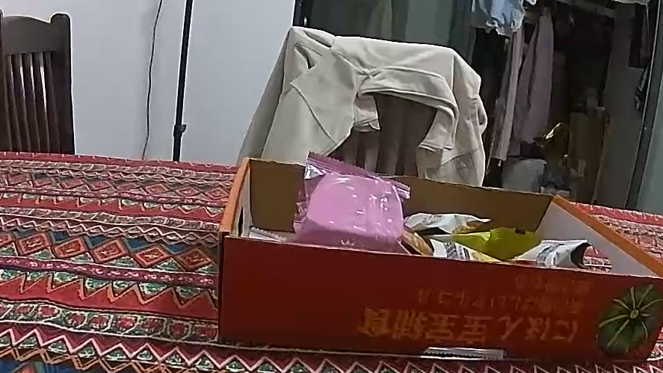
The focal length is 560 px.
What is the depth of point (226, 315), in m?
0.339
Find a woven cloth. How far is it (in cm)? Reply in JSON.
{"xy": [16, 279], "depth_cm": 38.4}
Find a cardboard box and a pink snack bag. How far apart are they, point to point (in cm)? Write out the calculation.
Cardboard box: pixel (282, 293), depth ≈ 33.4 cm
Pink snack bag: pixel (349, 205), depth ≈ 35.4 cm
Difference across the image ≈ 6.8 cm
Depth difference = 35.4 − 33.4 = 2.0 cm
Distance = √(difference across the image² + depth difference²) = √(6.8² + 2.0²) = 7.1 cm
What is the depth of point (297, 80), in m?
1.282
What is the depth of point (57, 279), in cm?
39.0
